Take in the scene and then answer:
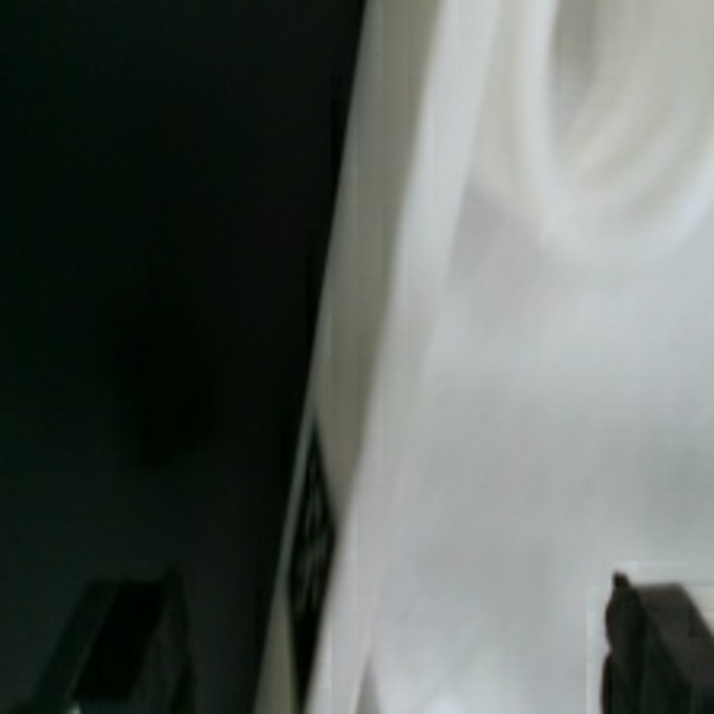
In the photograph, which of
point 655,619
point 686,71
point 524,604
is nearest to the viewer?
point 655,619

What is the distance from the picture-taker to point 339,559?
72mm

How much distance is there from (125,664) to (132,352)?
30 mm

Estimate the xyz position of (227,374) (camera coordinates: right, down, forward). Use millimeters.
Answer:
(-24, 2, 90)

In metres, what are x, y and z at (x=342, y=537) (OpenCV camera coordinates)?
(-0.003, 0.015, 0.071)

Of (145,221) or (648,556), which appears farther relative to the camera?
(648,556)

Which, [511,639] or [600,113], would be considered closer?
[600,113]

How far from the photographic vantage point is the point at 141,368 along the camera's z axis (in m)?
0.086

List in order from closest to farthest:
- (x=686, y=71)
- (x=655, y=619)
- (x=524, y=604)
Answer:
1. (x=655, y=619)
2. (x=686, y=71)
3. (x=524, y=604)

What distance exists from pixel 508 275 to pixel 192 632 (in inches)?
2.91

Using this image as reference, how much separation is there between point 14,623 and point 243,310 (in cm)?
5.4

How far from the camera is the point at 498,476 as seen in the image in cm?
10.9

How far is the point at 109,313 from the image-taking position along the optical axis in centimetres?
8.3

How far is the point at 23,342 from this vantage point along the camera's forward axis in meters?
0.081

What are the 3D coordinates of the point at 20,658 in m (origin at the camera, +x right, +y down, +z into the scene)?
(-0.064, 0.032, 0.094)

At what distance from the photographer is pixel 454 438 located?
10.4cm

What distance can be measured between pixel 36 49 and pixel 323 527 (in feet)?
0.187

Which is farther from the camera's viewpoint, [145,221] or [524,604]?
[524,604]

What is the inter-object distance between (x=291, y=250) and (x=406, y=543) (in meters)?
0.045

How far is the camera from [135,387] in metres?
0.087

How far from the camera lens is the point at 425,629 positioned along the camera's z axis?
0.115 meters

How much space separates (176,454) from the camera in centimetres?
9.1

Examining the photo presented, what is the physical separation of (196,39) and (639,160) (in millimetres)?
81
